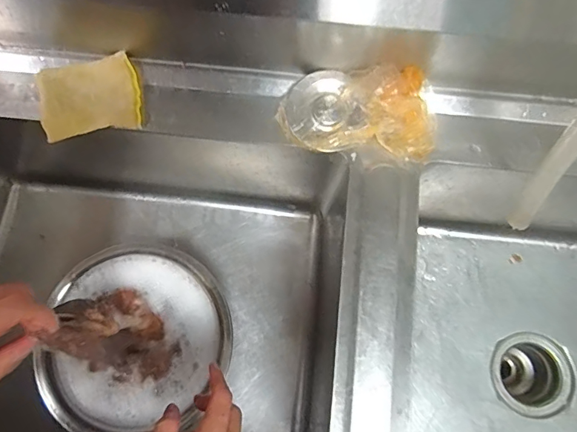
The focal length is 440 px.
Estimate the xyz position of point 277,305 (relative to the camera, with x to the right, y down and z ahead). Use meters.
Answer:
(-0.017, 0.134, 0.650)

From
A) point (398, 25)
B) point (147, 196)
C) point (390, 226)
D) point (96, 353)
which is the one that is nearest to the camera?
point (398, 25)

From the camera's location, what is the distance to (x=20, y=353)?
1.108 ft

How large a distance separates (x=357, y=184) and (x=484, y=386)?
0.40 metres

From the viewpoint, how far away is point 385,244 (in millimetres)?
434

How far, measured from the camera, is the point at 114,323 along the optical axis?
1.870ft

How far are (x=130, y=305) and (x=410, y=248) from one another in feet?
1.22

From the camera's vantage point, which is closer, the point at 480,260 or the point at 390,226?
the point at 390,226

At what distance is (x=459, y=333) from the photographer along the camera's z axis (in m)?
0.66

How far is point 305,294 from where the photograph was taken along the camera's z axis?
0.65m

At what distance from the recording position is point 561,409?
642 mm

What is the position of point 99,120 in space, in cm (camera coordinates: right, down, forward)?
(-19.8, -10.1, 44.4)

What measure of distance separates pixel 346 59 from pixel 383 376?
321 mm

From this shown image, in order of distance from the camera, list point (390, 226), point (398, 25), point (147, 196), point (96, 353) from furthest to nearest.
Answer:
point (147, 196), point (96, 353), point (390, 226), point (398, 25)

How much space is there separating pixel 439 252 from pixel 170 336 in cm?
41.4

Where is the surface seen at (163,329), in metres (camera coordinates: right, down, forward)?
(-0.169, 0.154, 0.580)

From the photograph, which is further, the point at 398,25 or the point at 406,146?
the point at 406,146

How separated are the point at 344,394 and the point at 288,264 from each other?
0.28m

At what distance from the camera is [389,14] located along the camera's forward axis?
0.38m

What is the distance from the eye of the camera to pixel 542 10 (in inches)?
14.48

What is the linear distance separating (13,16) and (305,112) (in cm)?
30.6

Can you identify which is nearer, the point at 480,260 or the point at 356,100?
the point at 356,100

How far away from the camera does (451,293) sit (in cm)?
67.3
